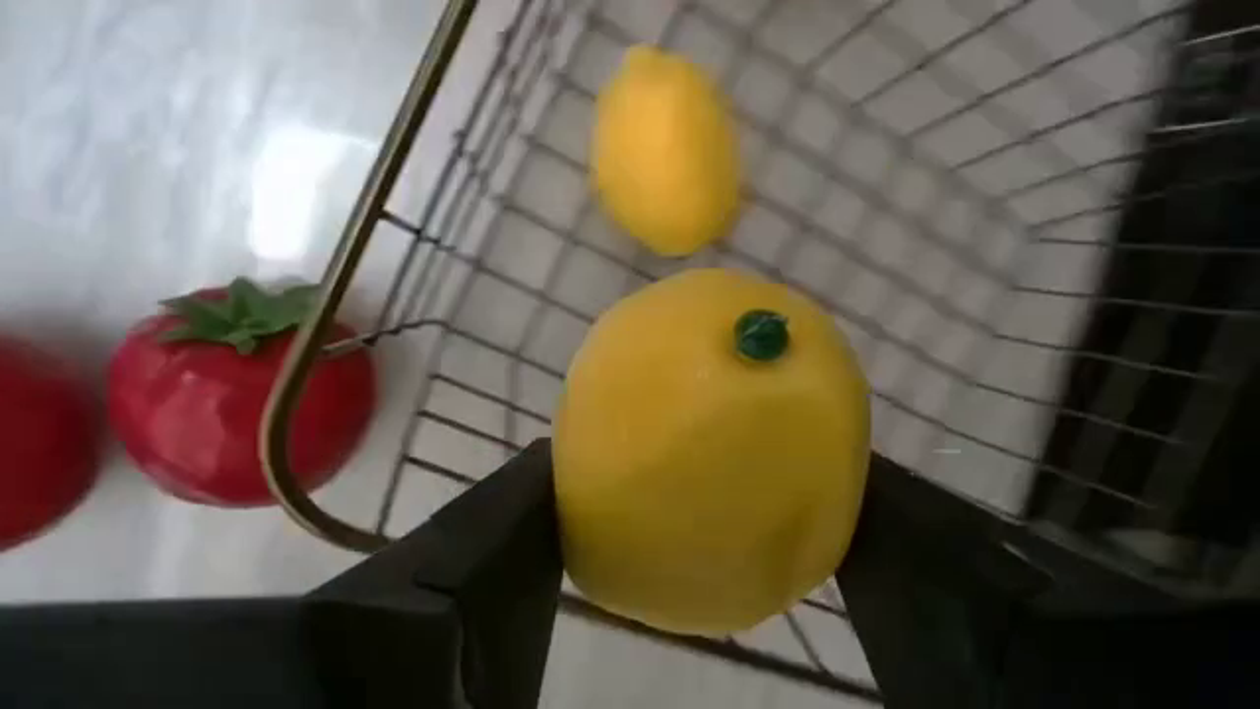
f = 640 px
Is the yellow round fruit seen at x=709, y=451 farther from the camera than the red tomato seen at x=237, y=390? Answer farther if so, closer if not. closer
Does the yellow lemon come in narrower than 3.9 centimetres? nope
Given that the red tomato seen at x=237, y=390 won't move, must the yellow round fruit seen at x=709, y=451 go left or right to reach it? left
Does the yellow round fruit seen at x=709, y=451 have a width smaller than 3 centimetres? nope
